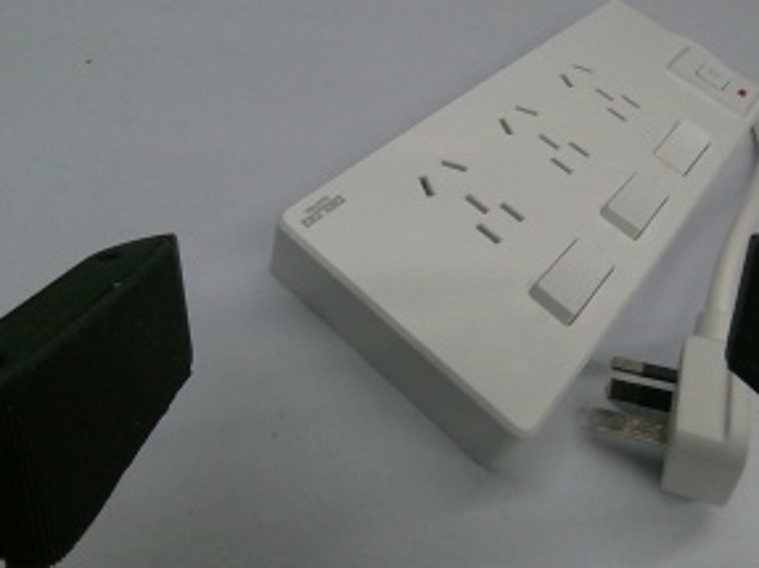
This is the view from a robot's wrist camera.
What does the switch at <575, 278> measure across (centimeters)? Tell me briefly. Measured across, the switch at <575, 278> comes to 1.4 centimeters.
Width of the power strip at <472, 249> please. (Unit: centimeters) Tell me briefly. For the power strip at <472, 249>, the width is 8.4 centimeters.
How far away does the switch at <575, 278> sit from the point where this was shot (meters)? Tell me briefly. The switch at <575, 278> is at a depth of 0.162 meters.
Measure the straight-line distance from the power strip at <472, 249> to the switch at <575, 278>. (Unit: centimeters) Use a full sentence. A straight line from the power strip at <472, 249> to the switch at <575, 278> would be 3.0 centimeters long.
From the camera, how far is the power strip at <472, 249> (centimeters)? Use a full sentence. From where the picture was taken, the power strip at <472, 249> is about 16.1 centimeters away.
